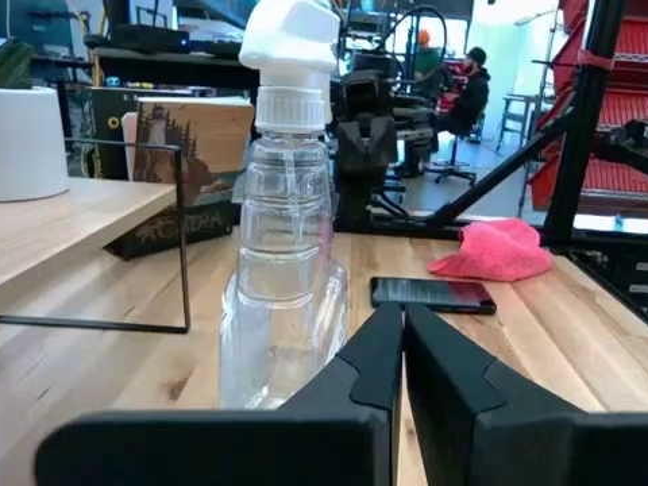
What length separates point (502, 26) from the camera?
3740 millimetres

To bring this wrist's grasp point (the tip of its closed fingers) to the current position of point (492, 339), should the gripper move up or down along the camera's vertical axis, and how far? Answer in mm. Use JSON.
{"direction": "down", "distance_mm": 86}

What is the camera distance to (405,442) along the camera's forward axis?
329mm

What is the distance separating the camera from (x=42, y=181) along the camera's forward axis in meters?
0.324

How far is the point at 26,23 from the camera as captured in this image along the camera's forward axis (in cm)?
326.2

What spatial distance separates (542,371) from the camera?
410 mm

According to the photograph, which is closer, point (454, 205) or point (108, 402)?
point (108, 402)

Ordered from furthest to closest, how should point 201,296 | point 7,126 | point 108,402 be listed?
point 201,296 → point 108,402 → point 7,126

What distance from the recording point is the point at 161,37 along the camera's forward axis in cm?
110.0

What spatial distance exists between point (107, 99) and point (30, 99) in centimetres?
32.5

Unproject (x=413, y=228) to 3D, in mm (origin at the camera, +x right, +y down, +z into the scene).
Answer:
(162, -25, 775)

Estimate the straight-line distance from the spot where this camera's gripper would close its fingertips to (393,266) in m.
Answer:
0.549

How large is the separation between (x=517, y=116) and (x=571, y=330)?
12.249 feet

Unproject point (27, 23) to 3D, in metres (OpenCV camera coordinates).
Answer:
(-2.062, -1.536, 3.263)

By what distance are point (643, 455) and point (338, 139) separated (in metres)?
0.565

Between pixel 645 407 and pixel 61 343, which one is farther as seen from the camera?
pixel 61 343

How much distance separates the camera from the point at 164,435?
0.036 m

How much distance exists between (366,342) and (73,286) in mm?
561

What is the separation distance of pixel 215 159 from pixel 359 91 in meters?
0.226

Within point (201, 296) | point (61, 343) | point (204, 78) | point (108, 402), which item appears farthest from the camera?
point (204, 78)

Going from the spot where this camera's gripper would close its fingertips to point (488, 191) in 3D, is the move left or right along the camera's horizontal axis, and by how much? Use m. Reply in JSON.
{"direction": "right", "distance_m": 0.269}

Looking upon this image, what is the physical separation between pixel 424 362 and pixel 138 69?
4.022ft

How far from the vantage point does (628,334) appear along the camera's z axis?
0.479m

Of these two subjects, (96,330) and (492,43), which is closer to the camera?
(96,330)

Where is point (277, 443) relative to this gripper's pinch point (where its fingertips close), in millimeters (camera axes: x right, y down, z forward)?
(-24, -4, -73)

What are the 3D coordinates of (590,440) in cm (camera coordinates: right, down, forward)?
(2.1, 1.6, 3.3)

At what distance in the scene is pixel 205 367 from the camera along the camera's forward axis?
408 millimetres
